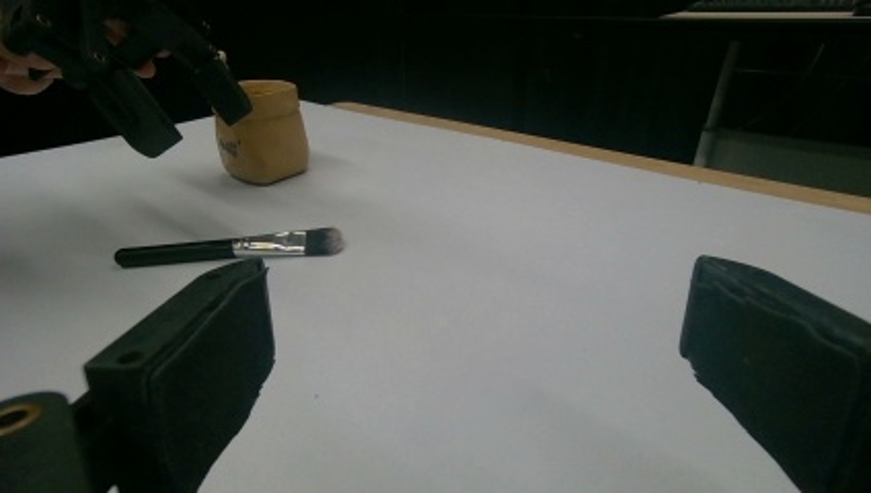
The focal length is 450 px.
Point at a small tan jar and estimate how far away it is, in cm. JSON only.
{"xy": [261, 130], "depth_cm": 37.5}
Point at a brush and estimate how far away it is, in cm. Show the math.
Location: (229, 247)
Edges: (115, 254), (343, 241)
Size in the image = sqrt((343 - 115)^2 + (254 - 241)^2) = 228 px
True size ≈ 14.0 cm
Depth = focal length * true size / size in the image = 450 * 14.0 / 228 = 27.6 cm
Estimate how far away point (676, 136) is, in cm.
155.1
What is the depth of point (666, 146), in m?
1.584
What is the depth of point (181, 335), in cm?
6.2
